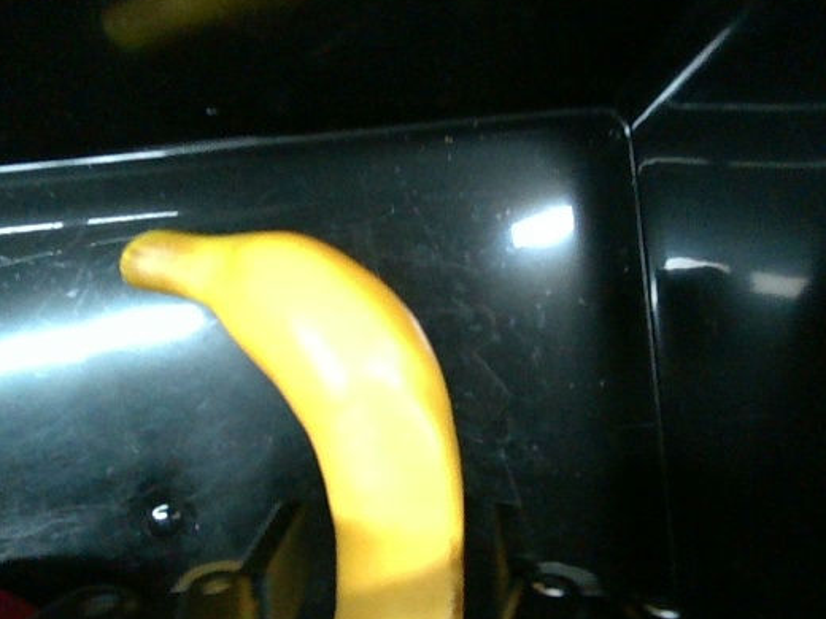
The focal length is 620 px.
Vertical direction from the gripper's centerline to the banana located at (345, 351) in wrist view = up
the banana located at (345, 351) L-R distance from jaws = left: 1 cm
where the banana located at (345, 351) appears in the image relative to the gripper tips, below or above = above
